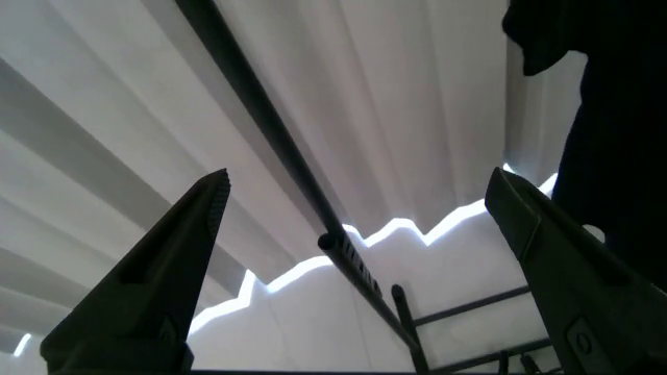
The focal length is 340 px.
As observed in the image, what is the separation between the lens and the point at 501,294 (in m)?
0.991

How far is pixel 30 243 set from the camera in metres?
0.874

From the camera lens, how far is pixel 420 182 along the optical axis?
1.022m

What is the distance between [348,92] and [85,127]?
552 mm

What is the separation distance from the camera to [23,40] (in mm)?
552

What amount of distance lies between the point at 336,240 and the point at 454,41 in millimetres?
541

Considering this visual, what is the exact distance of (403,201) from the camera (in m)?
1.077

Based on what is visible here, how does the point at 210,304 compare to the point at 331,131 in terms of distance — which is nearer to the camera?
the point at 331,131

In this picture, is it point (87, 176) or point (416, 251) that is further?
point (416, 251)

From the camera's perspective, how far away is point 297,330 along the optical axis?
1123mm

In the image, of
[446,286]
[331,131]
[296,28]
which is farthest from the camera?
[446,286]

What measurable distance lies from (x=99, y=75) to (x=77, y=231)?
0.459 m

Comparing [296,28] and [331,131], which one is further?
[331,131]

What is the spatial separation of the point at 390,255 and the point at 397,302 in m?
0.165

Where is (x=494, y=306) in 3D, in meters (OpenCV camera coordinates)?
(0.477, 0.332, 0.984)

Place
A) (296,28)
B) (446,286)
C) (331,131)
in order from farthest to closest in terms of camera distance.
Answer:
(446,286) > (331,131) > (296,28)

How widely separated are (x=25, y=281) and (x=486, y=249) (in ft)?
5.065

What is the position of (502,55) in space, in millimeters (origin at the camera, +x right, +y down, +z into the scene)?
(391, -309, 763)

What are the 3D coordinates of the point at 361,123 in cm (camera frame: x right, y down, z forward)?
(7.8, -17.1, 85.2)

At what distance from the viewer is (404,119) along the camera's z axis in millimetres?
849

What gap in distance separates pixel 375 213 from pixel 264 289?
49.2cm

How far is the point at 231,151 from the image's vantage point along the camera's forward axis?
2.612ft

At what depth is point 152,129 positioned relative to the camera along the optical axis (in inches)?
28.37
